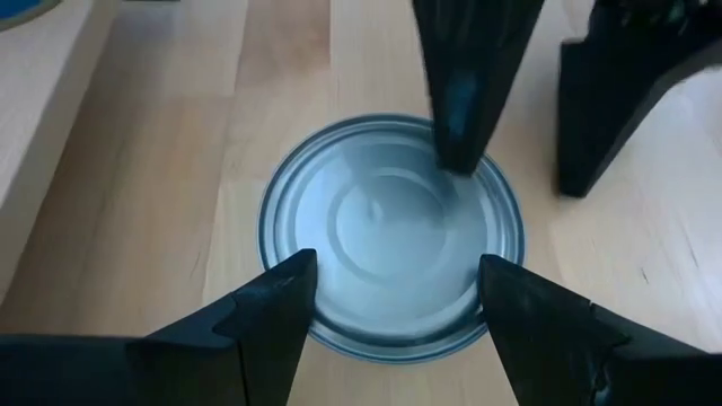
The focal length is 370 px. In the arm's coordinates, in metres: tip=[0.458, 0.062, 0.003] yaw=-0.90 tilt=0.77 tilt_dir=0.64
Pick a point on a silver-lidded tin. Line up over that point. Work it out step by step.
Silver-lidded tin: at (393, 230)
Spot straight below the gripper: (397, 271)
Gap right in the picture ≈ -0.001 m
Gap up in the picture ≈ 0.011 m
Picture right, in the arm's axes = (cos(yaw), sin(yaw)) = (cos(-0.90), sin(-0.90)) = (0.622, -0.783)
Picture up, in the arm's axes = (-sin(yaw), cos(yaw)) = (0.783, 0.622)
Move = gap right × picture right + gap up × picture up = -0.001 × (0.622, -0.783) + 0.011 × (0.783, 0.622) = (0.008, 0.008) m
Goal = tip + move = (0.458, 0.062) + (0.008, 0.008) = (0.466, 0.070) m
Length of the move = √(0.008² + 0.008²) = 0.011 m
Lined up before moving (within 0.02 m)? 0.011 < 0.02, so yes
